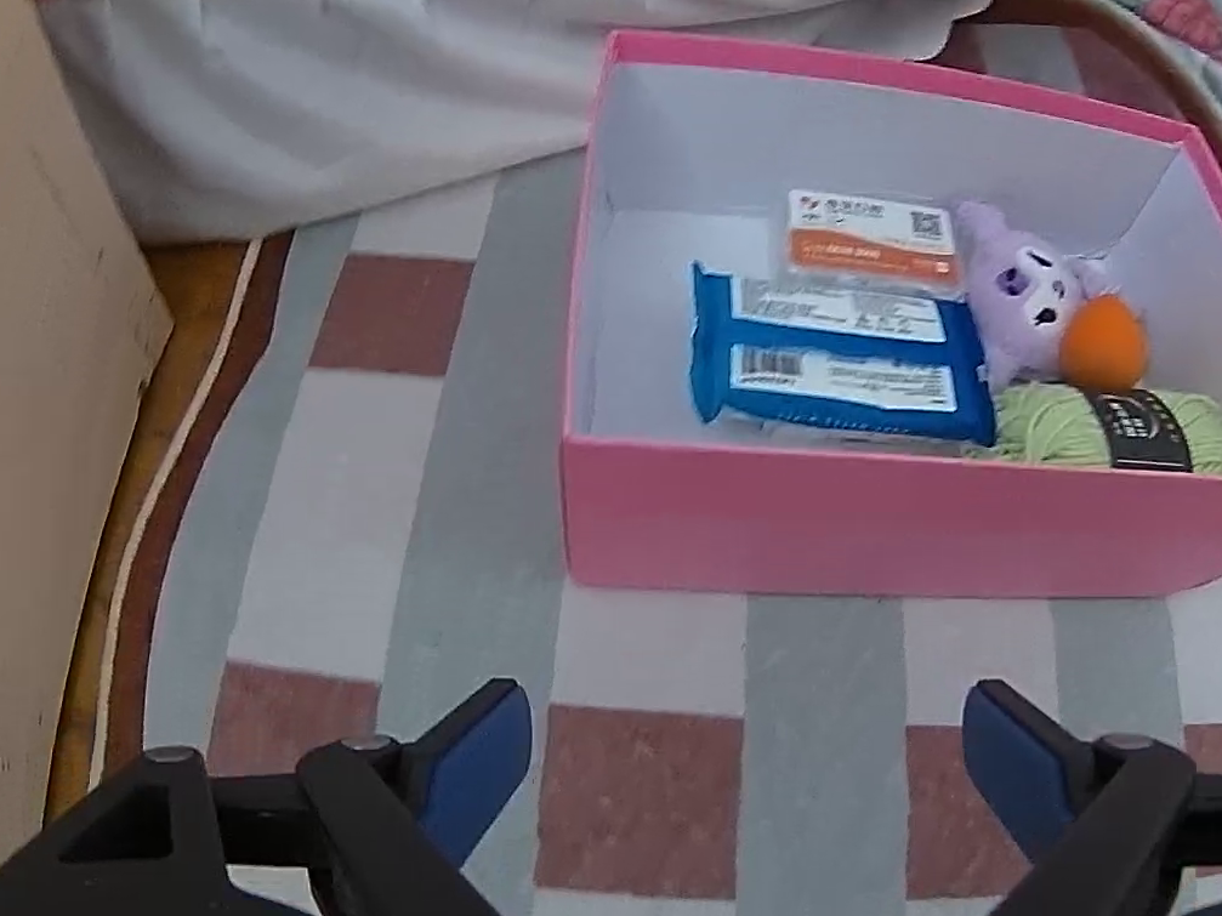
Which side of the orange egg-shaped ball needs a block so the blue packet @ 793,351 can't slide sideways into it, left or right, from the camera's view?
Left.
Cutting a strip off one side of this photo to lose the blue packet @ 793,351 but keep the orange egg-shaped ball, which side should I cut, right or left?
Left.
